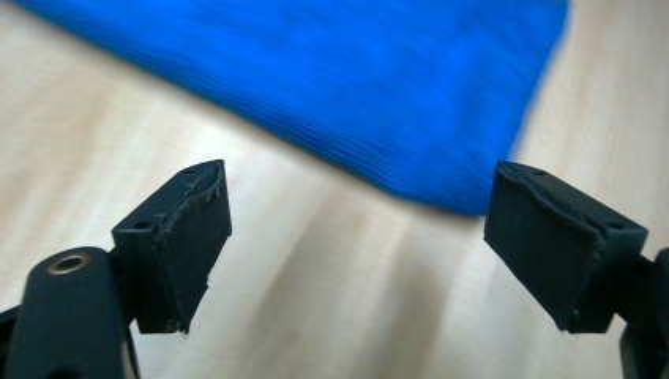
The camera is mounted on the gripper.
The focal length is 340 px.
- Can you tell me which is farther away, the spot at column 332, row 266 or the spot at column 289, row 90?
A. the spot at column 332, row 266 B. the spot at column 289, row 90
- B
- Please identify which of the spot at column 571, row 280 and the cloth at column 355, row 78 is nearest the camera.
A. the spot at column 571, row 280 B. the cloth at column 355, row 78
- A
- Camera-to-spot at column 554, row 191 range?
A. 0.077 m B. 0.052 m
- A
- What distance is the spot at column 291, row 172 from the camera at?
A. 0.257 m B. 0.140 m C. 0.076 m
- B
